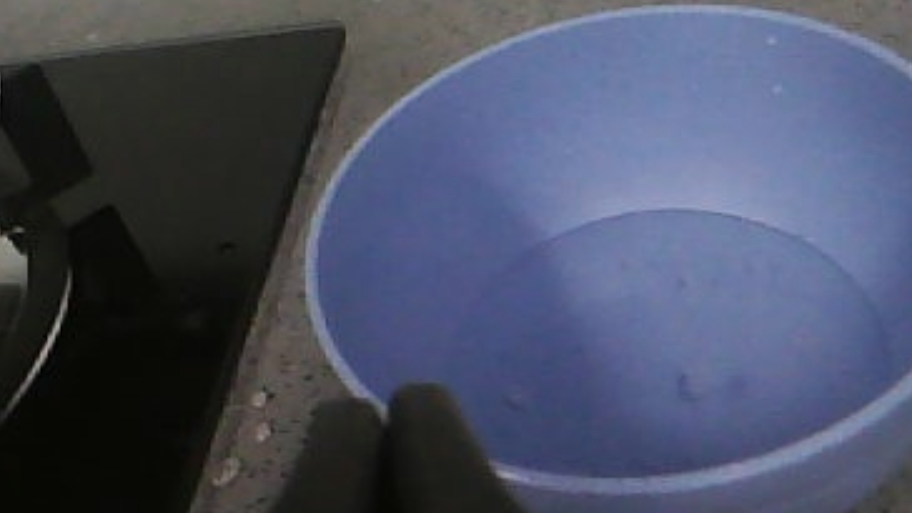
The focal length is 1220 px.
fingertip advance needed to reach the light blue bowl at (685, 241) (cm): 20.5
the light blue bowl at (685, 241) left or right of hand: right
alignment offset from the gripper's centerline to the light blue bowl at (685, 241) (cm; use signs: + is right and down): [8.3, 6.9]
